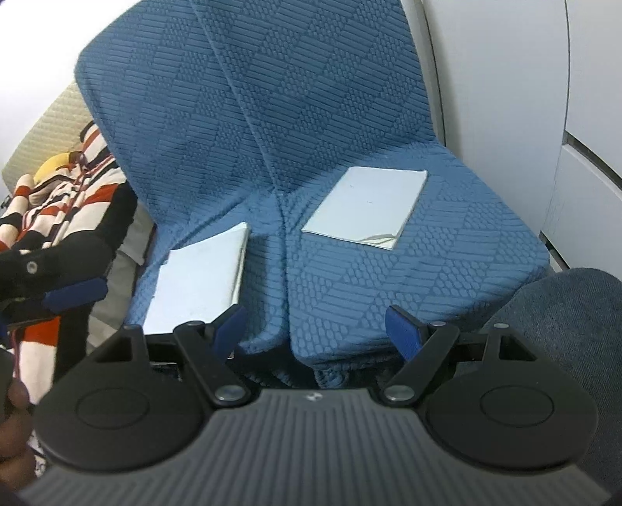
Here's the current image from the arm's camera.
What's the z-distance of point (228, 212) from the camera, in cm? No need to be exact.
Somewhere near 63 centimeters.
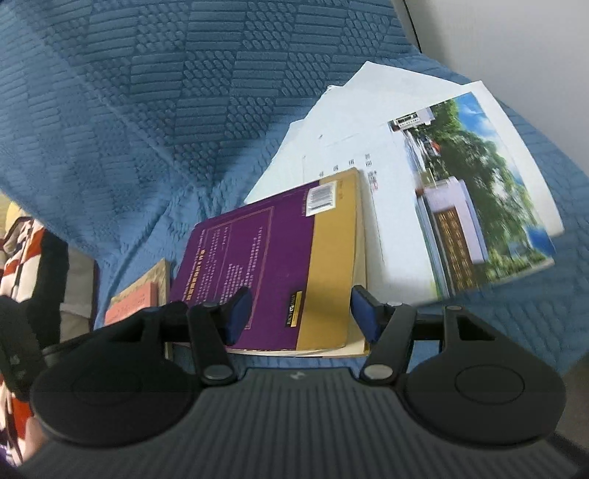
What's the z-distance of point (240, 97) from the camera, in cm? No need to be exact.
Somewhere near 31 centimeters.
